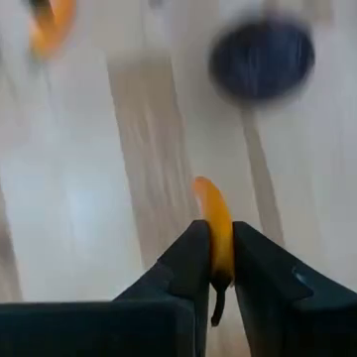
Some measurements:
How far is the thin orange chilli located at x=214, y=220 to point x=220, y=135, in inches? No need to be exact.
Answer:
5 in
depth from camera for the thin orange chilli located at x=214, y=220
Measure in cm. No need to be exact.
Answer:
11 cm
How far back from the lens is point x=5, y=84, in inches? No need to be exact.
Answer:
9 in
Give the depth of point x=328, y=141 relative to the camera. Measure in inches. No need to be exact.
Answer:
9 in
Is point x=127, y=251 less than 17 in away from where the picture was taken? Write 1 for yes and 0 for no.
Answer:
1
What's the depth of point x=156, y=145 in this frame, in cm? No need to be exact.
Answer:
23 cm
